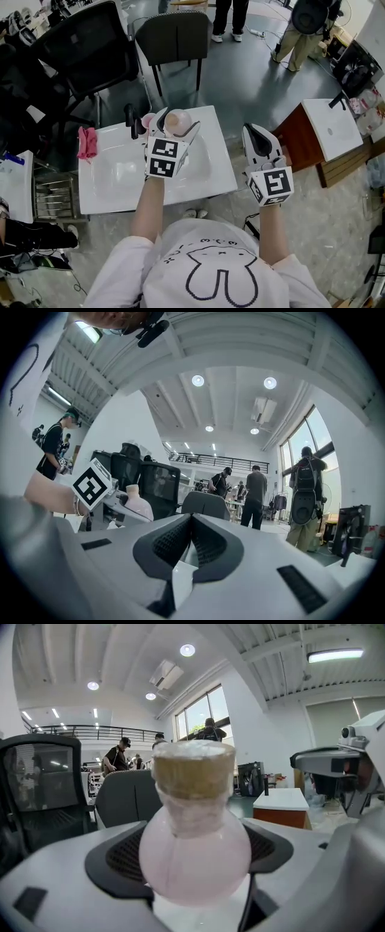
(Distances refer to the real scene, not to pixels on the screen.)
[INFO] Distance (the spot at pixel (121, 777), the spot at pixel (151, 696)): 19.2 ft
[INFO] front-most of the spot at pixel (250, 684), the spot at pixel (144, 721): the spot at pixel (250, 684)
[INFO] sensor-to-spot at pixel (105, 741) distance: 13.6 ft
